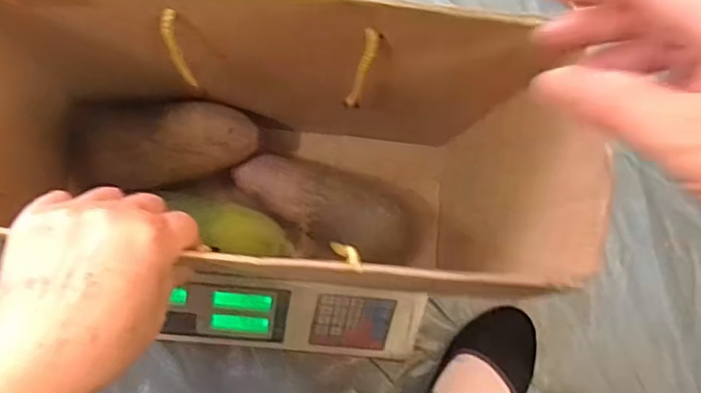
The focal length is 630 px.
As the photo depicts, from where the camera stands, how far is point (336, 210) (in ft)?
1.70

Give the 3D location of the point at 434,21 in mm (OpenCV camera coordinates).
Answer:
(45, -99, 358)

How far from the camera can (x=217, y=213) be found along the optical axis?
1.696ft

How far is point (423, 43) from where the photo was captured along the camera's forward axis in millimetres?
391

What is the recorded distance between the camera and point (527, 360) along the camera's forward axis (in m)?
0.68

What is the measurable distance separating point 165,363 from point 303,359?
14.7cm

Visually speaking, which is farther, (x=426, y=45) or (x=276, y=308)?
(x=276, y=308)

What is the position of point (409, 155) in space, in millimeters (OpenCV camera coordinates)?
(53, -39, 605)

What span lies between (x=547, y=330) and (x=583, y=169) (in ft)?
1.33

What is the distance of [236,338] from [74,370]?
0.39 m

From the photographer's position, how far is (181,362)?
0.65m

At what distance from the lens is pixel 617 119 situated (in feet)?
0.77

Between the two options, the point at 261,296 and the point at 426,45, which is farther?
the point at 261,296

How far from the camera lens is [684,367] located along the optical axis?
734 millimetres

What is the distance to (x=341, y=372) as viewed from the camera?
67.0cm

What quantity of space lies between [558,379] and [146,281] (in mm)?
564

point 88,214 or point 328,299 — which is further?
point 328,299

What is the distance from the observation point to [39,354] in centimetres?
24.5

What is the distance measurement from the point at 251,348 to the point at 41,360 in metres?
0.42

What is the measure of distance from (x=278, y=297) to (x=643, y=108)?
1.441ft

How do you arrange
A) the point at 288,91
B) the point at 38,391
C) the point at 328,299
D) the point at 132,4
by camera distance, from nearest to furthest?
the point at 38,391, the point at 132,4, the point at 288,91, the point at 328,299

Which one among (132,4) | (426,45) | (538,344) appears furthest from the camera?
(538,344)

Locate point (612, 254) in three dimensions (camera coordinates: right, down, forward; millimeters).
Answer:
(282, 63, 740)
